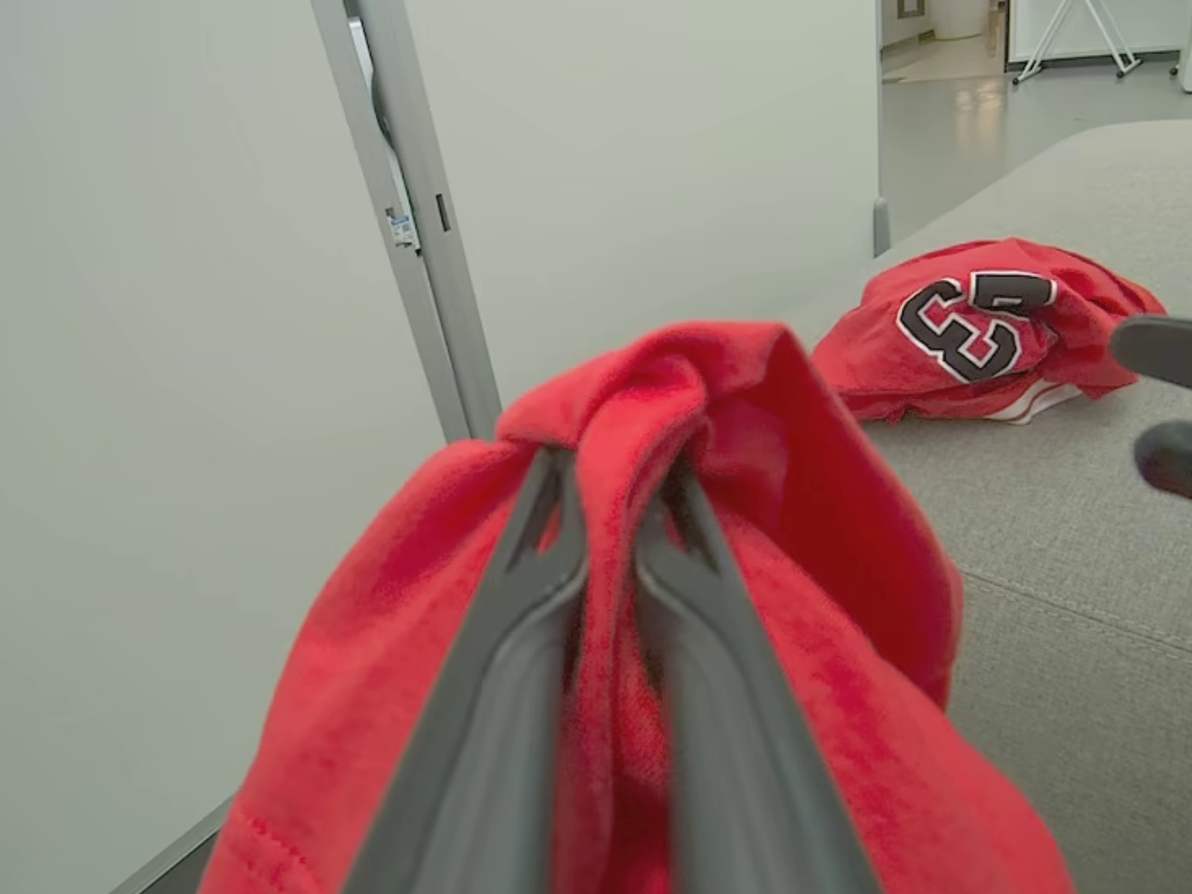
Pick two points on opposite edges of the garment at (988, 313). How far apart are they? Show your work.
True size ≈ 10.5 cm
Endpoints: (987, 417), (989, 241)
Size in pixels = √((989 − 987)² + (417 − 241)²) = 176 px
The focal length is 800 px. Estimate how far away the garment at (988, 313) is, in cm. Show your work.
Depth = focal length × true size ÷ size in pixels = 800 × 10.5 ÷ 176 = 47.7 cm
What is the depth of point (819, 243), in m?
1.297
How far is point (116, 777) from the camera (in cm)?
61.6
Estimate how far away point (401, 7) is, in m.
0.688
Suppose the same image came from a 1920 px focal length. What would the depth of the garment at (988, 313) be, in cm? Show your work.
Depth = focal length × true size ÷ size in pixels = 1920 × 10.5 ÷ 176 = 114.5 cm
